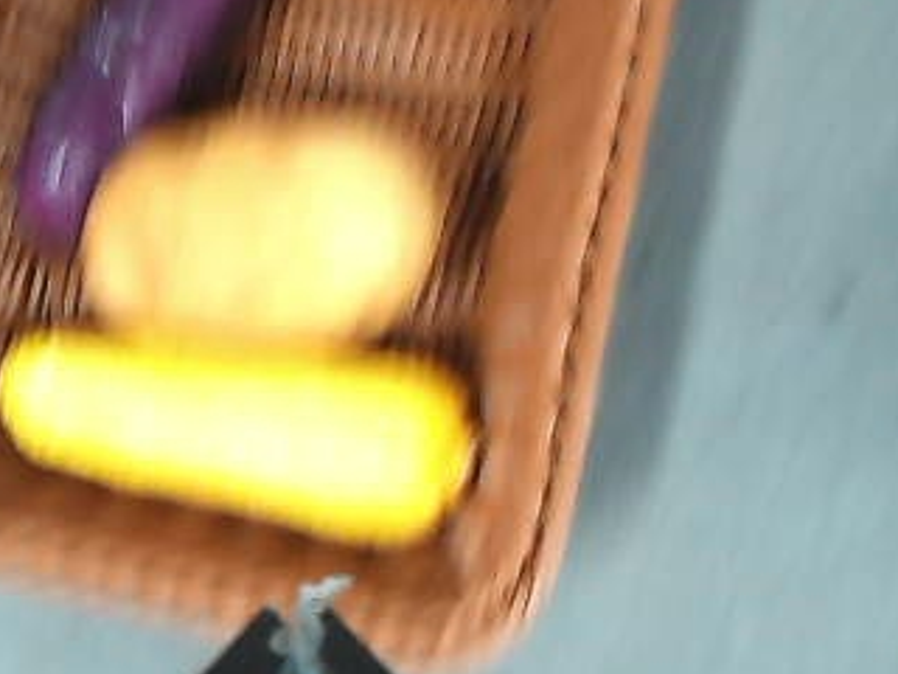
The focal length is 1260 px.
Q: Does the potato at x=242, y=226 fall inside the left half of the frame?
A: Yes
Q: Measured horizontally, which side edge of the photo is a longer distance from the potato: left or right?
A: Right
Q: If fog creeps into the image from the top edge, which of the yellow corn cob or the potato is swallowed first?
A: The potato
Q: A horizontal line sweeps down the photo from the top edge. Which of the potato or the yellow corn cob does it touch first?
A: The potato
